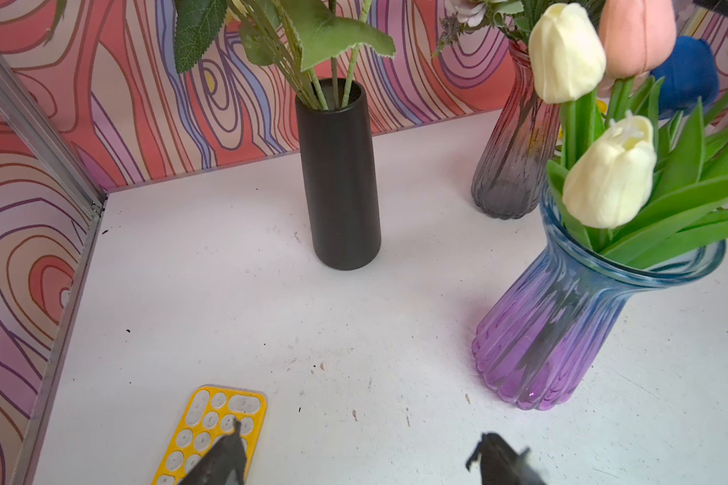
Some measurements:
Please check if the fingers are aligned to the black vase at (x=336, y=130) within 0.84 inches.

No.

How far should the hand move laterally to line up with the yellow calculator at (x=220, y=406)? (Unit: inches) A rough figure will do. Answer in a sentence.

The lateral offset of the yellow calculator at (x=220, y=406) from the gripper fingertips is 6 inches to the left.

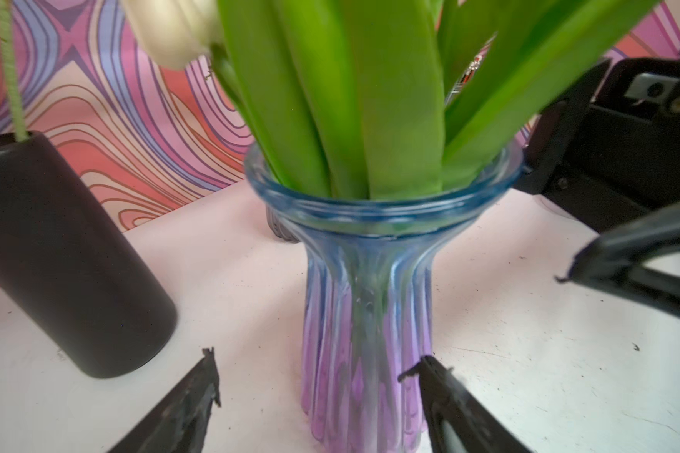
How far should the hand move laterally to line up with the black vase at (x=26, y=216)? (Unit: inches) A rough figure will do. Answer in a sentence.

The lateral offset of the black vase at (x=26, y=216) from the gripper fingertips is 8 inches to the left.

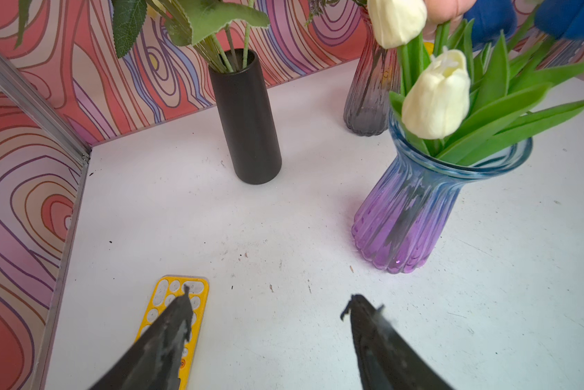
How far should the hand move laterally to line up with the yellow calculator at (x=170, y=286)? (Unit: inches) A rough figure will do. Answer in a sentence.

The lateral offset of the yellow calculator at (x=170, y=286) from the gripper fingertips is 6 inches to the left.

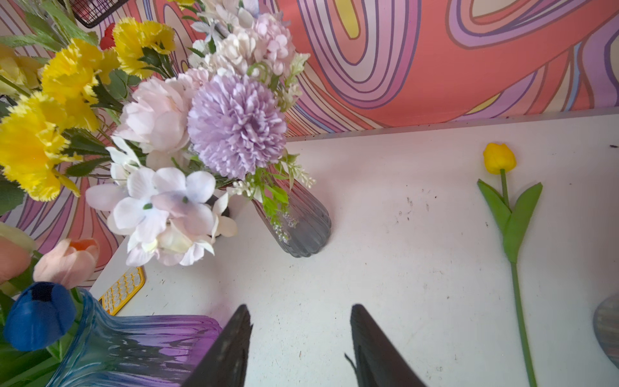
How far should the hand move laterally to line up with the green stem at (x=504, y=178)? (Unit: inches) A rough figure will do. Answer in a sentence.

The lateral offset of the green stem at (x=504, y=178) from the gripper fingertips is 12 inches to the right.

